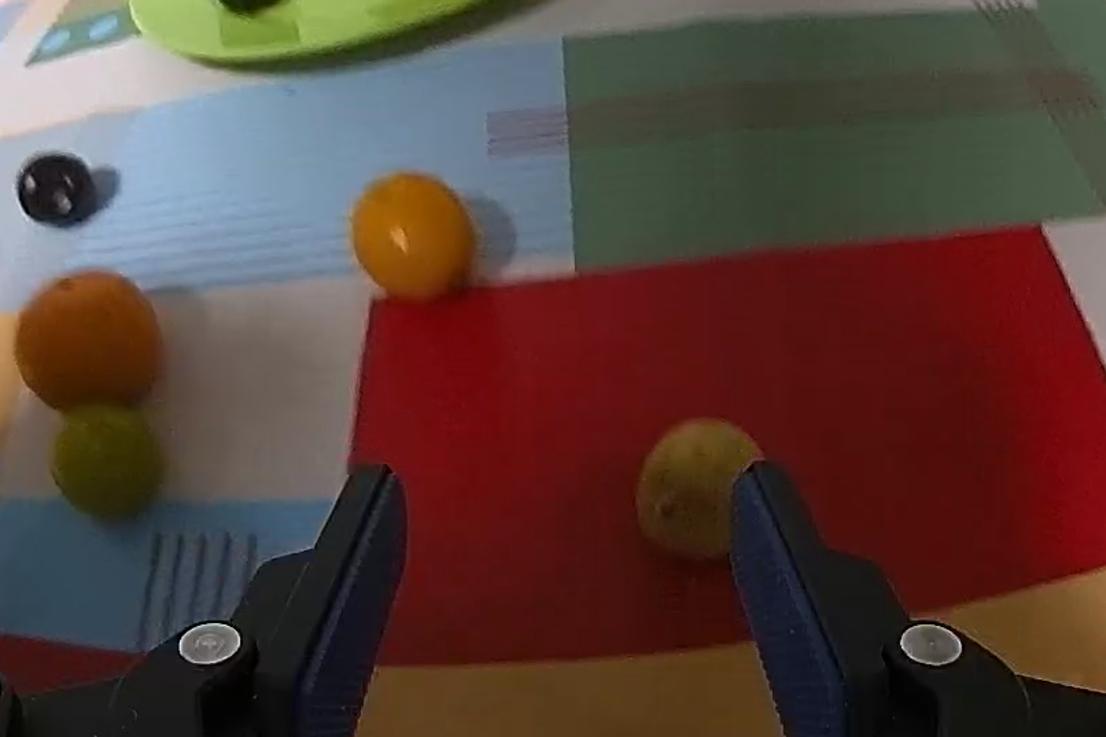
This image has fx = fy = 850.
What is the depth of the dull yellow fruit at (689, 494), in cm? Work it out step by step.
Actual span ≈ 2.7 cm
Endpoints: (670, 552), (715, 420)
Span in the image = √((715 − 670)² + (552 − 420)²) = 139 px
Depth = focal length × actual span / span in the image = 850 × 2.7 / 139 = 16.5 cm
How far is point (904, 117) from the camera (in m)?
0.247
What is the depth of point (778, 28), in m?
0.285
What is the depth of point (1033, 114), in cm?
24.4
